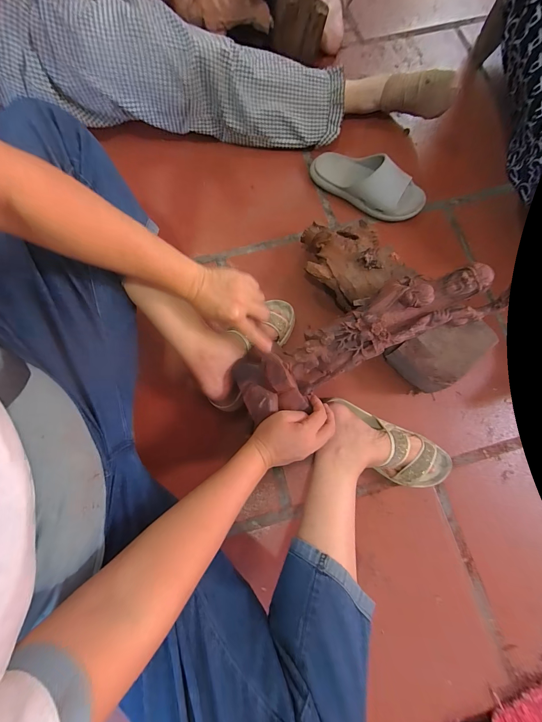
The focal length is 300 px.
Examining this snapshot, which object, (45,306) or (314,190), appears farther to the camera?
(314,190)

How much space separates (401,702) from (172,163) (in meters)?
1.049

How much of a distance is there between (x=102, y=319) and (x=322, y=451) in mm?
350

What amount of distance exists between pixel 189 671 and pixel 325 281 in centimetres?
53.9

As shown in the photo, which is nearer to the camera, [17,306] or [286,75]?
[17,306]

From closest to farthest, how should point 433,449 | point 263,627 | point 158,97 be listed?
1. point 263,627
2. point 433,449
3. point 158,97

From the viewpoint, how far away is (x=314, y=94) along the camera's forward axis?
2.075ft

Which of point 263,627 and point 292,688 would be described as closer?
point 292,688

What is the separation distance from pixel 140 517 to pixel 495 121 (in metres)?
1.065

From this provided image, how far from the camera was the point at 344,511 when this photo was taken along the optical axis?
15.38 inches

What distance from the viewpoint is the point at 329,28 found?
0.719 metres

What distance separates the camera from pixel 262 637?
323mm

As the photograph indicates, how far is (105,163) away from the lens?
381mm

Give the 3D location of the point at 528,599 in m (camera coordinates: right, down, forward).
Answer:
(0.411, 0.382, 0.477)

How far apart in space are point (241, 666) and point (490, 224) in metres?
0.879

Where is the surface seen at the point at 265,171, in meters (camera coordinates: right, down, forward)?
(-0.013, -0.429, 0.674)

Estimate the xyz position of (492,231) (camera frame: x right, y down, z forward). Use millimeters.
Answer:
(495, -290, 665)

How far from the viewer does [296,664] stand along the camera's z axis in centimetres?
29.6

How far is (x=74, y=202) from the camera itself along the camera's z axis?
28.0cm

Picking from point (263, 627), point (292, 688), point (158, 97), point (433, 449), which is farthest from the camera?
point (158, 97)

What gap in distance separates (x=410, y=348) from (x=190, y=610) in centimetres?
46.1

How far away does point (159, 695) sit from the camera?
27.8 centimetres

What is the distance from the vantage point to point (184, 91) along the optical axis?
58.2cm
